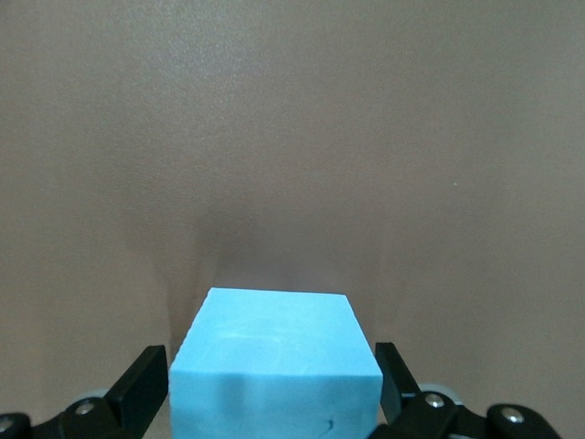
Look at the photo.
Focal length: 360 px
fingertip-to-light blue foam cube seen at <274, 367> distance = 2.5 in
